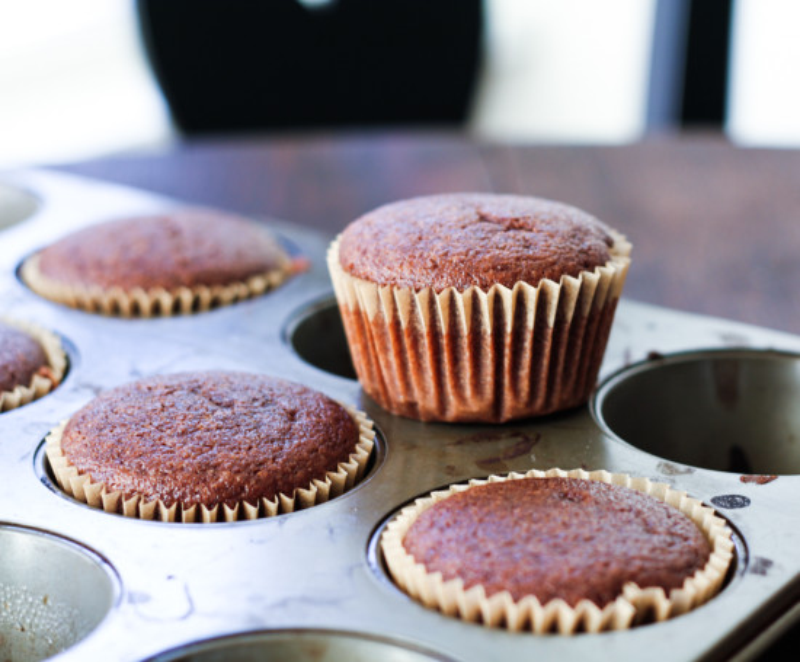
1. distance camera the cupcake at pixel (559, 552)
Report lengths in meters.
0.335
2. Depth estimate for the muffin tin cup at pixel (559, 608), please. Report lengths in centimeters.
31.9
